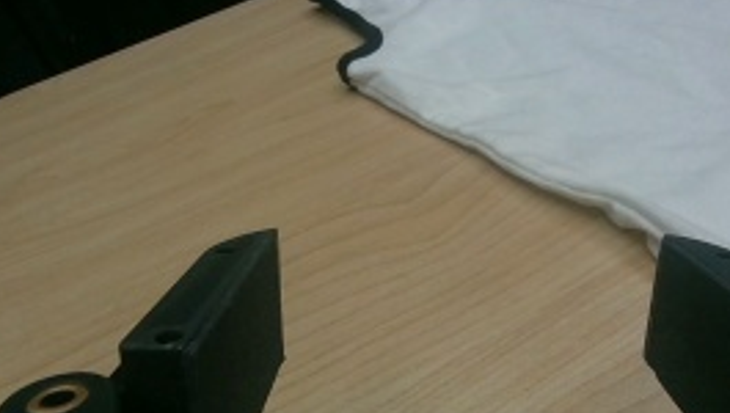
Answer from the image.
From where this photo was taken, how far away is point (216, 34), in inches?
~18.0 in.
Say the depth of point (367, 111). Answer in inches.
~11.3 in.
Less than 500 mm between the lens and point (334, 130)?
Yes.
